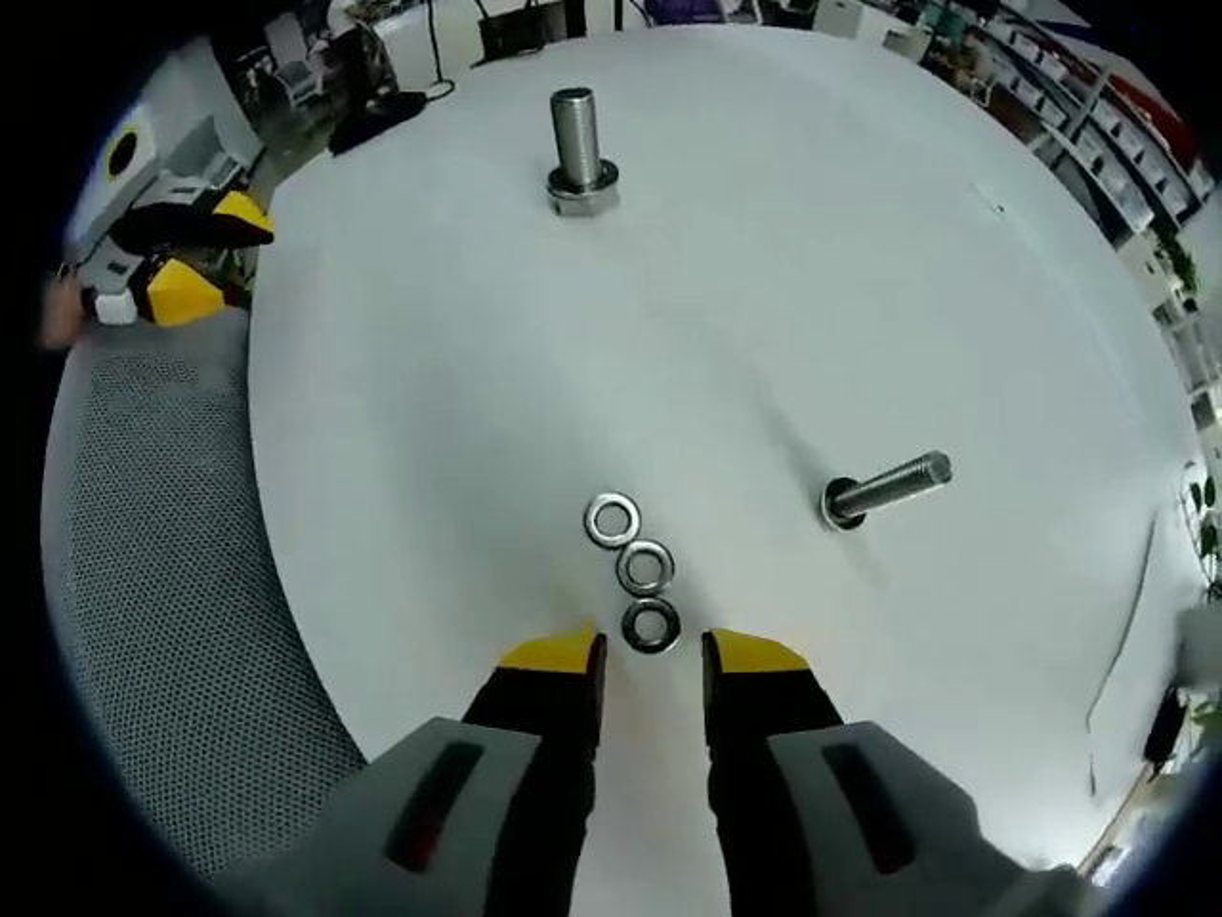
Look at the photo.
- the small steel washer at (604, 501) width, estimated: 0.7 in.
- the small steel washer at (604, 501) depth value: 5.4 in.
